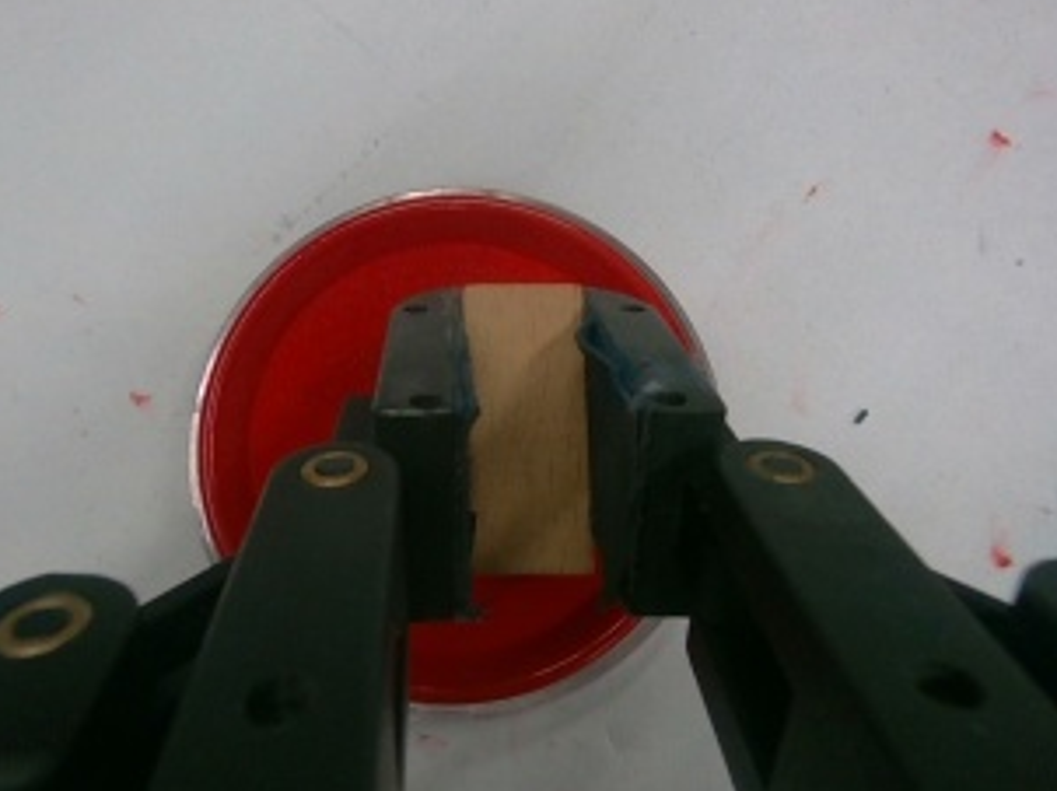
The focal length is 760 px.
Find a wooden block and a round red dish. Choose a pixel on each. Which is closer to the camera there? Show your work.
Wooden block: at (526, 435), depth: about 10.0 cm
Round red dish: at (432, 239), depth: about 12.1 cm
Comparison: 10.0 < 12.1
Closer to the camera: wooden block
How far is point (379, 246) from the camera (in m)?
0.121
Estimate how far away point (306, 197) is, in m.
0.137
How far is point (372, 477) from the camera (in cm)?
7.6
